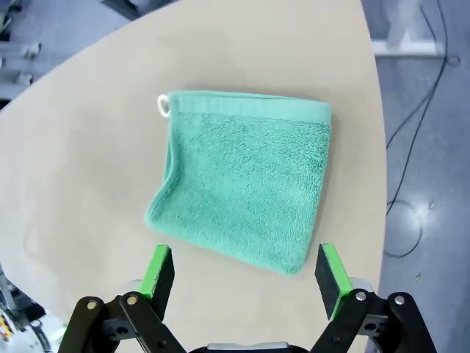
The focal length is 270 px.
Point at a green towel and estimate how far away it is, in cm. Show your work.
Location: (239, 194)
Opposite edges: (223, 253), (255, 95)
Apparent span = sqrt((255 - 223)**2 + (253 - 95)**2) = 161 px
Actual span ~ 16.3 cm
Depth = focal length * actual span / apparent span = 270 * 16.3 / 161 = 27.3 cm
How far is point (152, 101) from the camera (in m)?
0.328
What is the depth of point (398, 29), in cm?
79.2
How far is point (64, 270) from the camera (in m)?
0.471
